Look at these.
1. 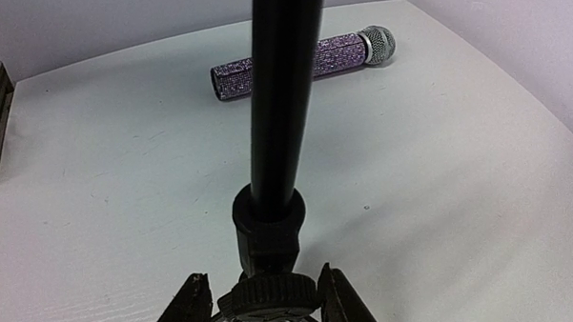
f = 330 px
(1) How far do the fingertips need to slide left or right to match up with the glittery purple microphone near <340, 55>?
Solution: 0.091 m right
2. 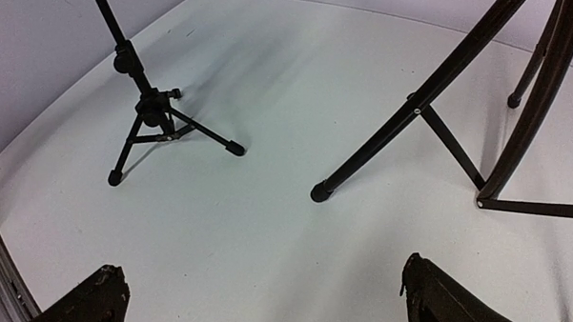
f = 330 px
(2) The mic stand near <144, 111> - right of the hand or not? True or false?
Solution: false
